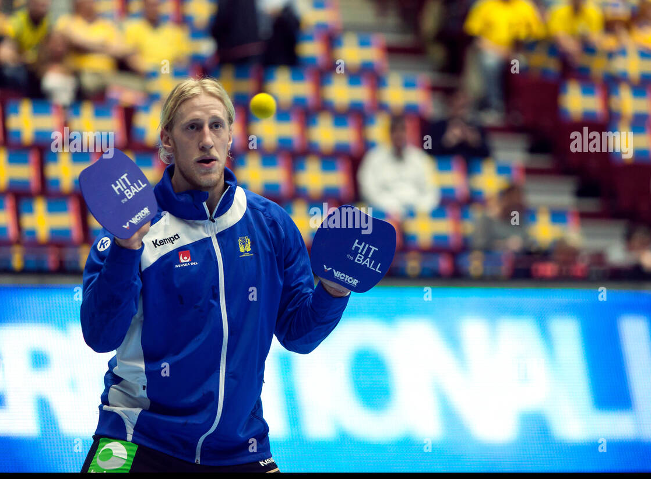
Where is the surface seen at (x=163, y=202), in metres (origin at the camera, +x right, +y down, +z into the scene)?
(-0.51, -0.12, 6.08)

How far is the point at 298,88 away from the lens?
53.4ft

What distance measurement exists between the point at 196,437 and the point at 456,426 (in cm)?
453

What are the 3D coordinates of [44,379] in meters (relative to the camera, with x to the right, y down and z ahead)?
(-1.43, 0.71, 9.82)

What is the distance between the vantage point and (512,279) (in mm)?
11108

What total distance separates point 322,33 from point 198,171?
11.9m

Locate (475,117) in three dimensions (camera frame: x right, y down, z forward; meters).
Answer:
(1.31, -1.06, 16.81)

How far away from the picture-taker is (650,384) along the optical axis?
427 inches

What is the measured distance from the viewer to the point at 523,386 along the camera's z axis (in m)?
10.6

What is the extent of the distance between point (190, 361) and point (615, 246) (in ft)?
33.7

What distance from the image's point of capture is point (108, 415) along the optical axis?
5894 millimetres

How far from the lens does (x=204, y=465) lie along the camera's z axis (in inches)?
230

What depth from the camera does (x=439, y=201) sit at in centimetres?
1512

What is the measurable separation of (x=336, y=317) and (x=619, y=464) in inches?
183

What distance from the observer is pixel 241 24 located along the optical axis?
51.7 ft

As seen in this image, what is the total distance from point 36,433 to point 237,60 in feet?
22.0

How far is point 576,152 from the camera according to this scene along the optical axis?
56.6 feet

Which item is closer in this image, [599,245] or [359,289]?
[359,289]

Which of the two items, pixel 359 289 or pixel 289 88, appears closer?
pixel 359 289

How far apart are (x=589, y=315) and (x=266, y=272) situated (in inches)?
203

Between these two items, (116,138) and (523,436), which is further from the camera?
(116,138)
